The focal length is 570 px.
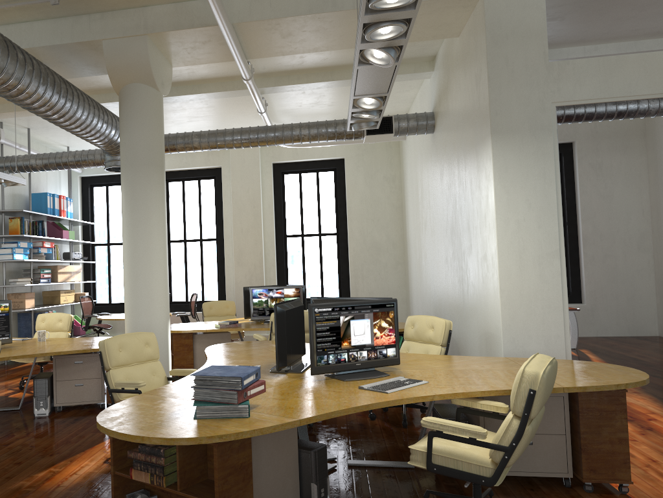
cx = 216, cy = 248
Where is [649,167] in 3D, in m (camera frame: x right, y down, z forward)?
(8.53, -1.60, 11.31)

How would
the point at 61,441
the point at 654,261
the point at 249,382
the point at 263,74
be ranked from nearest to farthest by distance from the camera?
the point at 249,382 < the point at 61,441 < the point at 263,74 < the point at 654,261

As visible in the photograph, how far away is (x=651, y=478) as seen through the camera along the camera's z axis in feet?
13.1

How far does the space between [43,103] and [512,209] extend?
4.80 metres

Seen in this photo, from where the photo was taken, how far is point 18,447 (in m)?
5.26

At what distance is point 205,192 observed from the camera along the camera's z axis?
1990 cm

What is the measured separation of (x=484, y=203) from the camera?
5.82m

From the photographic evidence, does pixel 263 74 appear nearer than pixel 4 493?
No

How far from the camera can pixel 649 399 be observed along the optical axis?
247 inches

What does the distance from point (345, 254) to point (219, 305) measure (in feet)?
12.1

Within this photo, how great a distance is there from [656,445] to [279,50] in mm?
5317

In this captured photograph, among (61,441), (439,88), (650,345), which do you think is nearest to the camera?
(61,441)

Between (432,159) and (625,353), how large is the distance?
4.61m

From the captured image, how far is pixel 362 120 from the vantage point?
528 cm

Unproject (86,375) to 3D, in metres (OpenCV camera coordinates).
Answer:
(-1.51, 1.46, 6.66)

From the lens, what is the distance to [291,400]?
353 centimetres

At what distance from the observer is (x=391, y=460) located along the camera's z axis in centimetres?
457

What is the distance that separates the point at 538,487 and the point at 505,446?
131cm

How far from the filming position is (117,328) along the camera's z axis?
13.4m

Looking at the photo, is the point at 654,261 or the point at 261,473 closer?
the point at 261,473

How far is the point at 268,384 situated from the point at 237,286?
340 inches

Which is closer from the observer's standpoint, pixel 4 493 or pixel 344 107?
pixel 4 493

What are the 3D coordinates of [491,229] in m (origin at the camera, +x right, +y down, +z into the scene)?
(2.68, -0.19, 5.60)
